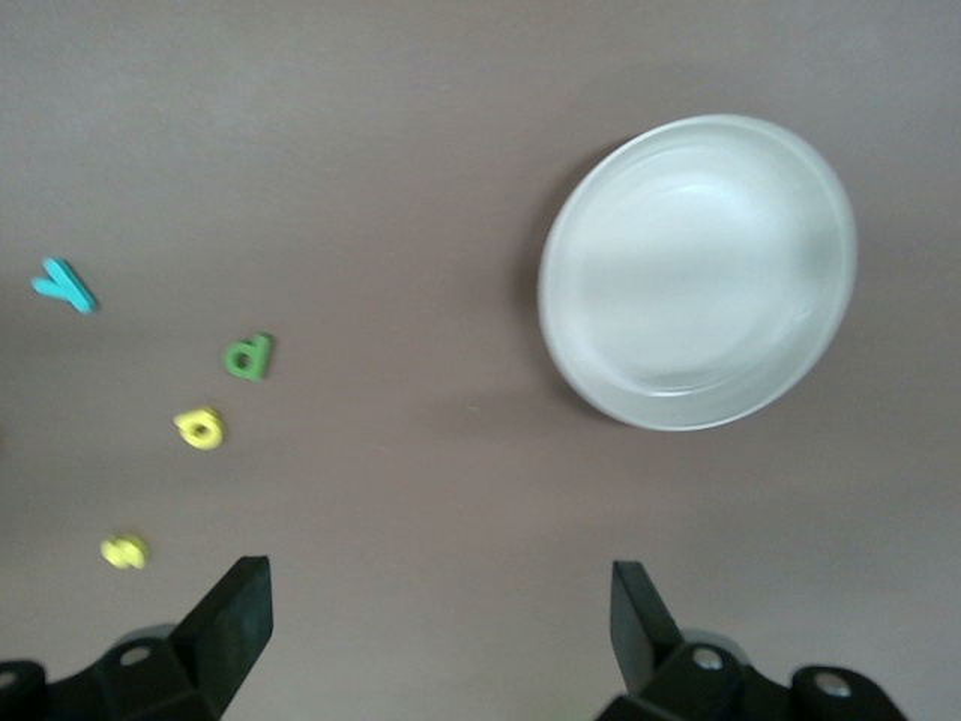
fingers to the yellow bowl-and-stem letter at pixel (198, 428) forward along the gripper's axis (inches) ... 9.2
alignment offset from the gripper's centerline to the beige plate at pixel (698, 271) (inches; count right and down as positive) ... 6.0, -3.7
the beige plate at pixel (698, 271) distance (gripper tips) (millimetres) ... 288
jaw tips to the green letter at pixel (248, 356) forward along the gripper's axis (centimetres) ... 22.8
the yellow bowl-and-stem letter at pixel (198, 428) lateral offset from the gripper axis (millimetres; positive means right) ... -182
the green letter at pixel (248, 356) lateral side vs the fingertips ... left
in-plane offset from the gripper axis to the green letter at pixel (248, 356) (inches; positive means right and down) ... -5.6, -1.5
